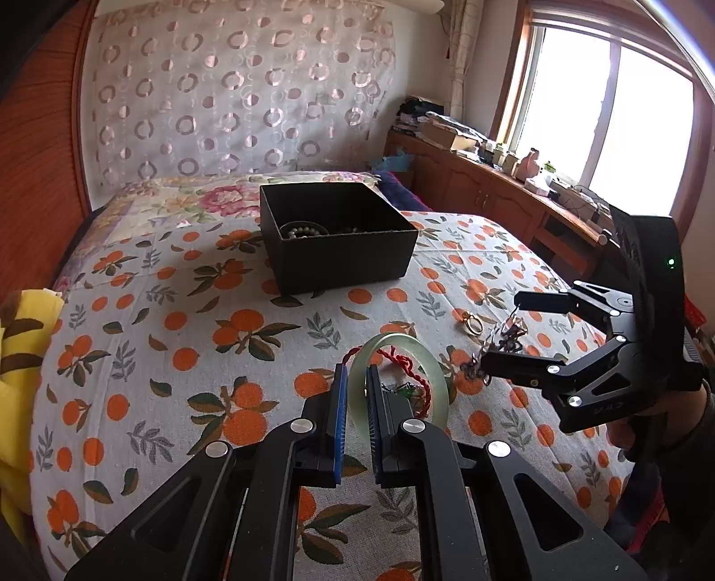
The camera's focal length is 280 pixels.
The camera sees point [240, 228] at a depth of 30 centimetres.
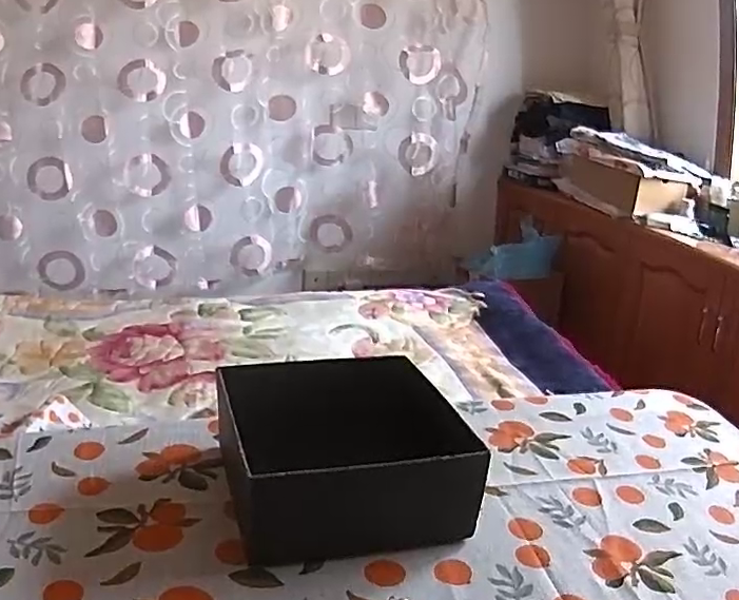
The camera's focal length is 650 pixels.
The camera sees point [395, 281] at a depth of 239 centimetres.
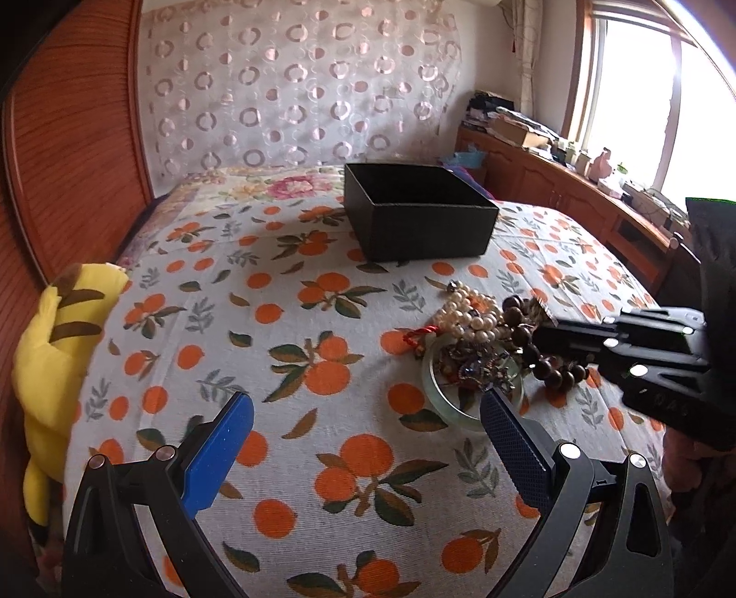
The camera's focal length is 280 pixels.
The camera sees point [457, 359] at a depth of 17 centimetres.
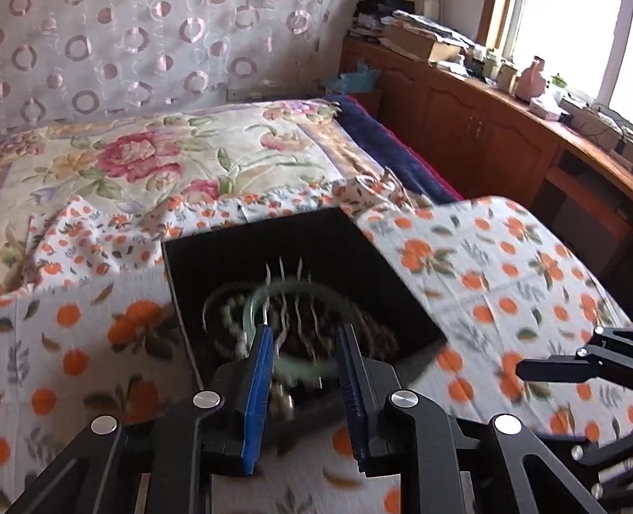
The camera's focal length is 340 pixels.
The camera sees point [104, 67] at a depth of 134 centimetres.
